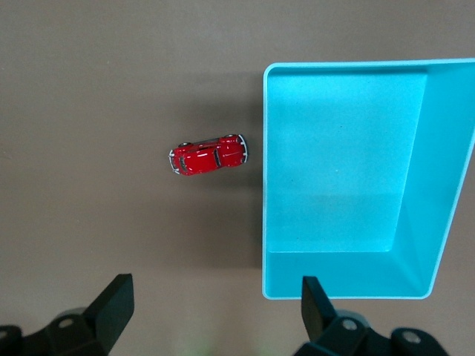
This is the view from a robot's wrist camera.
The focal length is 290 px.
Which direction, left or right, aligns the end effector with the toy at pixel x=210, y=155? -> left
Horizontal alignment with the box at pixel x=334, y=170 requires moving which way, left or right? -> right
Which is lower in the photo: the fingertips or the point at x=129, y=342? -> the point at x=129, y=342
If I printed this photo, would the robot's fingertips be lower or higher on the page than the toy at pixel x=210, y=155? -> lower
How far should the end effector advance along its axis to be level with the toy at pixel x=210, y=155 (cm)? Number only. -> 24.9
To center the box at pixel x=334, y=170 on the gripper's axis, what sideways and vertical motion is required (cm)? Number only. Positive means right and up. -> (16.0, 4.1)
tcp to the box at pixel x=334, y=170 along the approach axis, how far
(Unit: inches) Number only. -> 11.2
